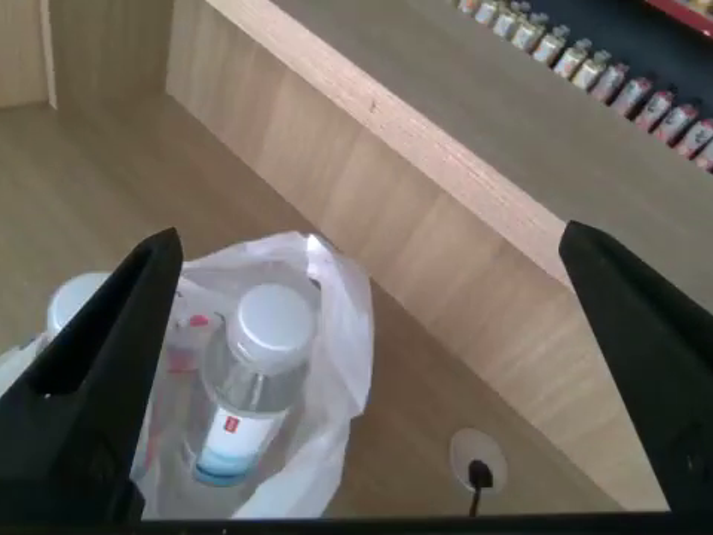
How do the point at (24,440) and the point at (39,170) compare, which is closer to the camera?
the point at (24,440)
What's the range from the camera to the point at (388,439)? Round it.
0.42 m
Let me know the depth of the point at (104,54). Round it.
0.54 m
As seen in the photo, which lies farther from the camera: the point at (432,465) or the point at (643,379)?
the point at (432,465)
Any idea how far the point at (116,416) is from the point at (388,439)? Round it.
0.37 m
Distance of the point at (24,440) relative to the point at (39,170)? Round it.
0.47 m
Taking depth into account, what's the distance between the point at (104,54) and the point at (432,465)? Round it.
0.56 m
